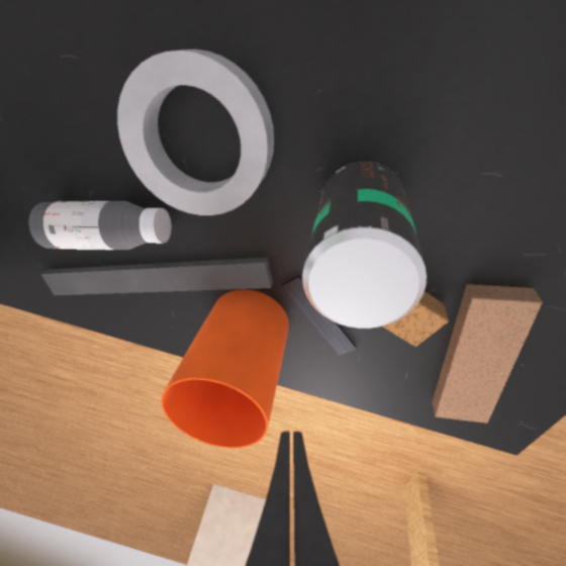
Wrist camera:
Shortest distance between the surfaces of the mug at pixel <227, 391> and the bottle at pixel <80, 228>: 80 millimetres
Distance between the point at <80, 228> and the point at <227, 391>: 203 millimetres
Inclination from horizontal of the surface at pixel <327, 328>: 0°
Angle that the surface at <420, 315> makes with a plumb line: 90°
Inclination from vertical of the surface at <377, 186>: 0°
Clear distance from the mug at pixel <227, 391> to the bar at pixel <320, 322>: 17 millimetres
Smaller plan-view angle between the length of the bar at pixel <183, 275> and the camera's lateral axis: 10°
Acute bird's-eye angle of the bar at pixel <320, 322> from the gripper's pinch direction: 54°
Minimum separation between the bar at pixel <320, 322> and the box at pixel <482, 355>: 90 millimetres
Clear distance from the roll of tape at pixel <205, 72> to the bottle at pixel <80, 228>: 12 millimetres
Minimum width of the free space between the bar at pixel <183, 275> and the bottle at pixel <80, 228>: 33 millimetres
